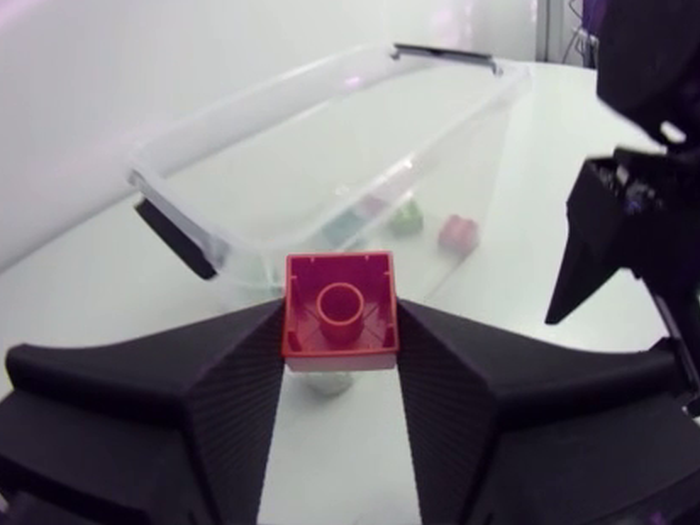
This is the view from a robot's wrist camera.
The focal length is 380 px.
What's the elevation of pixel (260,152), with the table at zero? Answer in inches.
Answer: 4.9
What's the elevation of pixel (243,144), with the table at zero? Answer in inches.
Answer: 5.5
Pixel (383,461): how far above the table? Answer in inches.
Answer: 0.0
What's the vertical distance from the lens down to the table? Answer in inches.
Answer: 10.5
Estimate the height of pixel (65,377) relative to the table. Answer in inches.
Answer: 9.2
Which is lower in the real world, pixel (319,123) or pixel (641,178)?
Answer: pixel (319,123)
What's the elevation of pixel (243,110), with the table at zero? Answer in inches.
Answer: 6.5
